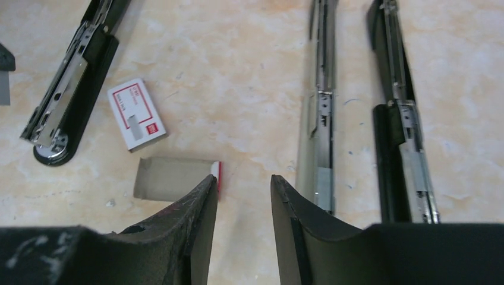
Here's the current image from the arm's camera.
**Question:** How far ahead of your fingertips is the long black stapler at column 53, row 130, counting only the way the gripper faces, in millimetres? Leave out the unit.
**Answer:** 75

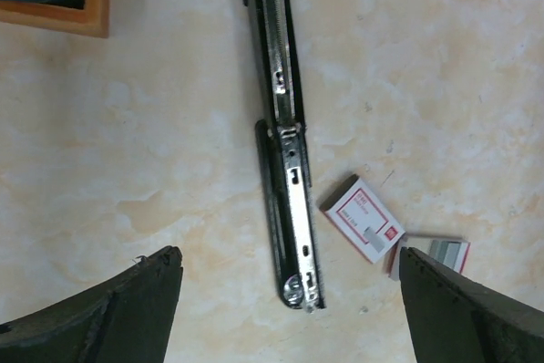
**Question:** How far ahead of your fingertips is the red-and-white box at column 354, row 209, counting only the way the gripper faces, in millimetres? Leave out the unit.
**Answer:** 113

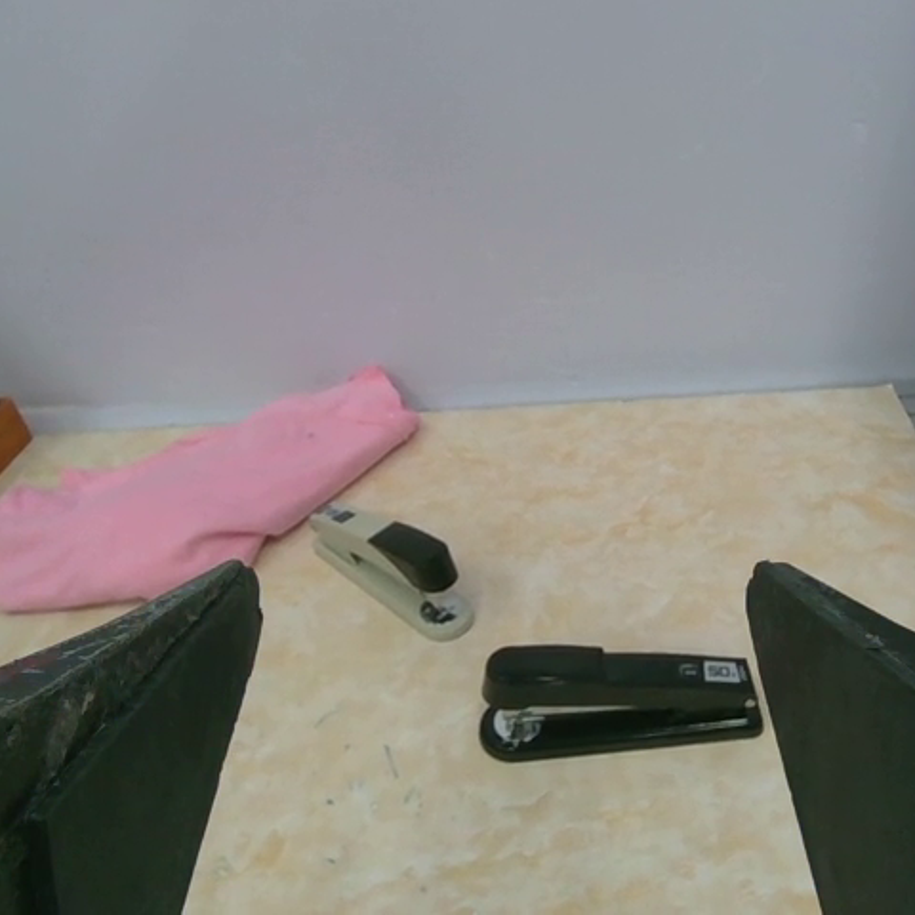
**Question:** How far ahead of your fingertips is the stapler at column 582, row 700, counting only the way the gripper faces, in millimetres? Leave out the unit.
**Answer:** 107

